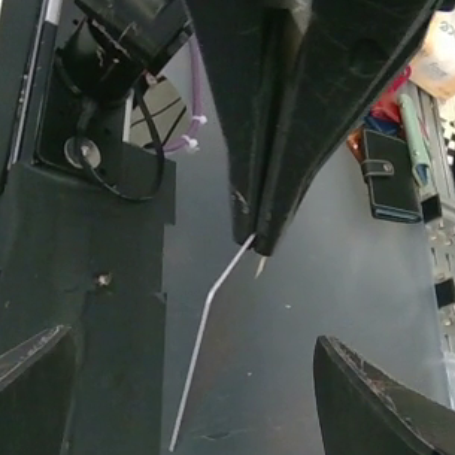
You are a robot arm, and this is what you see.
The physical length of the card holder located at 388,170 comes to roughly eleven centimetres.
From where the picture was taken, the card holder located at 388,170 is about sixty-eight centimetres away.
